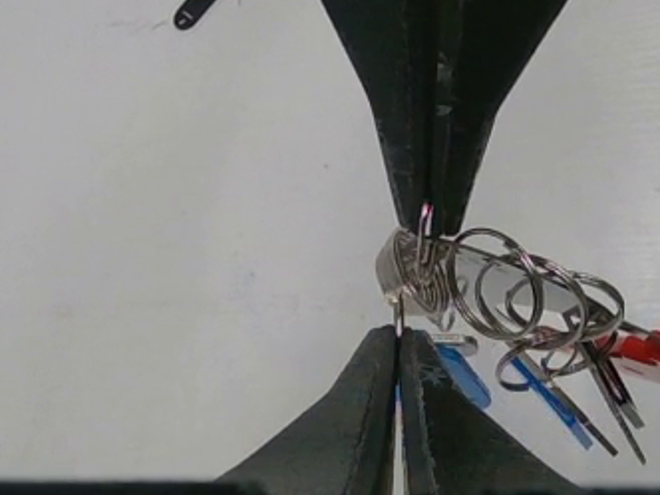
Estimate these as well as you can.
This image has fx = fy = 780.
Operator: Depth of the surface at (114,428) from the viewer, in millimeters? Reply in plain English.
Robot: Roughly 467 mm from the viewpoint.
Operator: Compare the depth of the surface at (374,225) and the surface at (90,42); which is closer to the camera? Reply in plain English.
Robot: Looks like the surface at (374,225).
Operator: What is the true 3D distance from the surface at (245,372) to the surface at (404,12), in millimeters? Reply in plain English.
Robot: About 358 mm.
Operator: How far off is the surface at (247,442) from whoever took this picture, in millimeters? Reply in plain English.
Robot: I'd estimate 423 mm.
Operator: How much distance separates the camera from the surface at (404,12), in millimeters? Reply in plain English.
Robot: Roughly 99 mm from the viewpoint.
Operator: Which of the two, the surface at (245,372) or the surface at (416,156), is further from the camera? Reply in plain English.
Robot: The surface at (245,372) is the more distant one.
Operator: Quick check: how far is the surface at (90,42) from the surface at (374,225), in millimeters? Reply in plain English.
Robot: The distance is about 298 mm.
